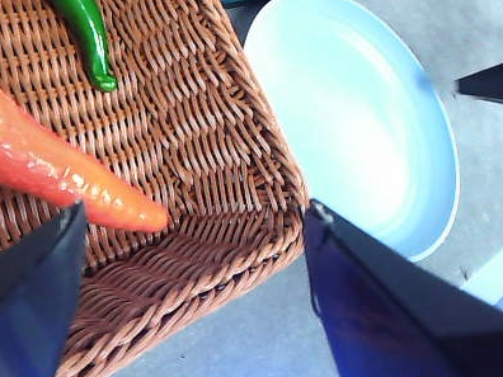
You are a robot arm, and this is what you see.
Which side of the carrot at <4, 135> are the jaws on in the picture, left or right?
right
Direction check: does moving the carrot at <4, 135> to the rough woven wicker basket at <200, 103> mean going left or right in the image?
right
